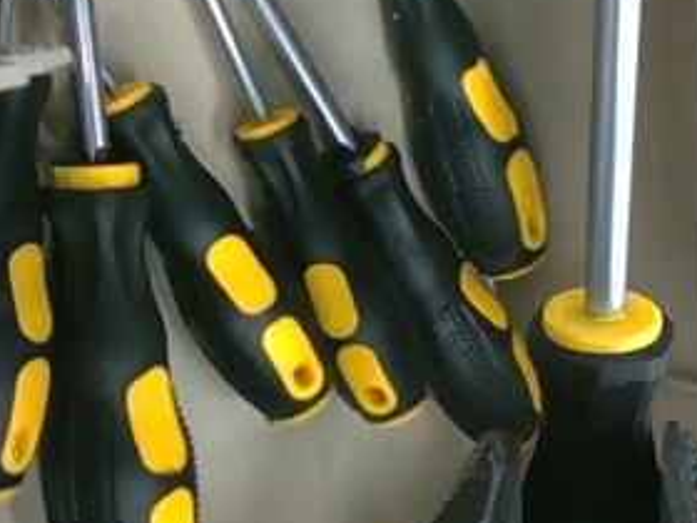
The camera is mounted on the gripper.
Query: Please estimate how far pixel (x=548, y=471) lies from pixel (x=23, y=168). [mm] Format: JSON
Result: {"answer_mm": 129}
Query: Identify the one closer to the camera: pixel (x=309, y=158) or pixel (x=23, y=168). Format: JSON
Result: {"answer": "pixel (x=23, y=168)"}
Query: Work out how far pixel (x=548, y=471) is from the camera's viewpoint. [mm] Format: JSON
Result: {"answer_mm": 128}
